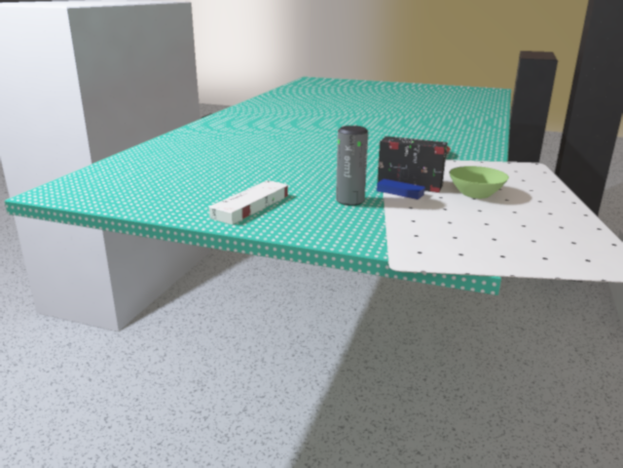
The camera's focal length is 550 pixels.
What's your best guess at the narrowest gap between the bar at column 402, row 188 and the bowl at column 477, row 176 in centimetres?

Approx. 5.1 centimetres.

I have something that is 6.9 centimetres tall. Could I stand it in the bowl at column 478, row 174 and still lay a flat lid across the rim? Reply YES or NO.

NO.

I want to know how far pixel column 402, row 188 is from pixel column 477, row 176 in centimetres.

Approx. 16.5 centimetres.

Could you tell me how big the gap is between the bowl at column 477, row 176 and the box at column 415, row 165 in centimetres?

Approx. 1.1 centimetres.

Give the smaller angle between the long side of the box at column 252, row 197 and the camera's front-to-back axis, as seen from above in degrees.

Approx. 32 deg.

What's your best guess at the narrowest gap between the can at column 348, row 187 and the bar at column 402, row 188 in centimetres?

Approx. 4.7 centimetres.

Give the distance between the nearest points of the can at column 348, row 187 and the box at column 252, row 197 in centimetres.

Approx. 9.0 centimetres.

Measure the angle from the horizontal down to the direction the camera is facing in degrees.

Approx. 24 deg.

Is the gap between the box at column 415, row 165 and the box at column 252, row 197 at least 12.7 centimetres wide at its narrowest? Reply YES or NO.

YES.

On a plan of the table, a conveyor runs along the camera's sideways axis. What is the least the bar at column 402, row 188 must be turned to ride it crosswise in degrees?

Approx. 58 deg.

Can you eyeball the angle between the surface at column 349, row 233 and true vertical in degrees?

Approx. 90 deg.

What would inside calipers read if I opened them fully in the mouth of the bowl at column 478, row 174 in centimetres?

Approx. 10.4 centimetres.

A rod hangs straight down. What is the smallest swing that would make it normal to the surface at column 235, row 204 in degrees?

Approx. 1 deg.

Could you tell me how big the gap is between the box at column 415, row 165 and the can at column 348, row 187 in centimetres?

Approx. 7.8 centimetres.

